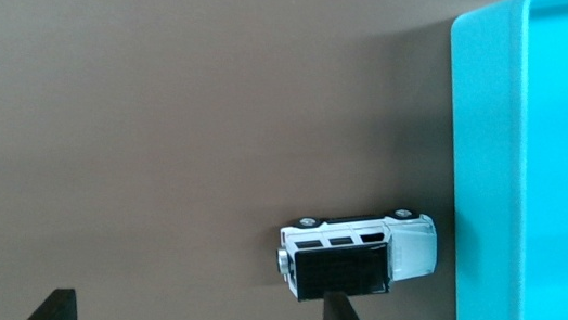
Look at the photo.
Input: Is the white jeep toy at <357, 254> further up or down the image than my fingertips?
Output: up
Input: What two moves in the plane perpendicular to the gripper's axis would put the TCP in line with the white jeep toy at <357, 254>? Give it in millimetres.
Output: right 107 millimetres; down 38 millimetres
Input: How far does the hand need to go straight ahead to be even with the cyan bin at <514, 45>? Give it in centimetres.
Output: about 5.9 centimetres
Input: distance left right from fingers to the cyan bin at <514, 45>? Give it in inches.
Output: right 6.1 inches
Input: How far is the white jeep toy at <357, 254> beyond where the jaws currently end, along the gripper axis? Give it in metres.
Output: about 0.147 metres
